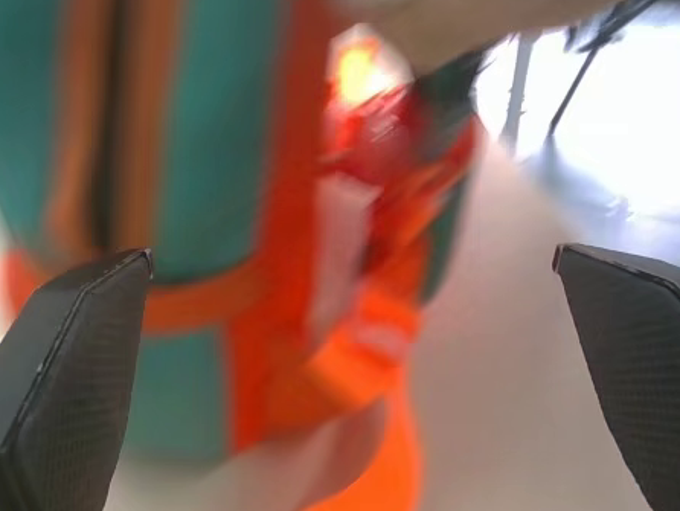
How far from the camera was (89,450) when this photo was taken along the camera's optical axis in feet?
0.232

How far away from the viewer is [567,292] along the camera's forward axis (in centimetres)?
10.6

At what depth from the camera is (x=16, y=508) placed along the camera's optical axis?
57mm

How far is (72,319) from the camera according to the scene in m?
0.068

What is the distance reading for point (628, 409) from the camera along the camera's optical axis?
88 millimetres

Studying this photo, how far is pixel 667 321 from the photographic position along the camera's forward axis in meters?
0.078

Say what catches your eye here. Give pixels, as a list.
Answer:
- backpack (151, 84)

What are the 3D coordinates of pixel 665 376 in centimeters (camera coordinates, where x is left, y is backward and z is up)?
(-4.0, -7.8, -1.5)

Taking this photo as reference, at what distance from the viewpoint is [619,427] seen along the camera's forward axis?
0.092 meters

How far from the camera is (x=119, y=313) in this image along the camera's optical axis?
0.083 metres

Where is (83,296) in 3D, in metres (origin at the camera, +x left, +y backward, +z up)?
(0.032, -0.072, -0.005)

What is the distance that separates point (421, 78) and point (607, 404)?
4.32 inches

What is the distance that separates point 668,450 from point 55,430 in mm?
72
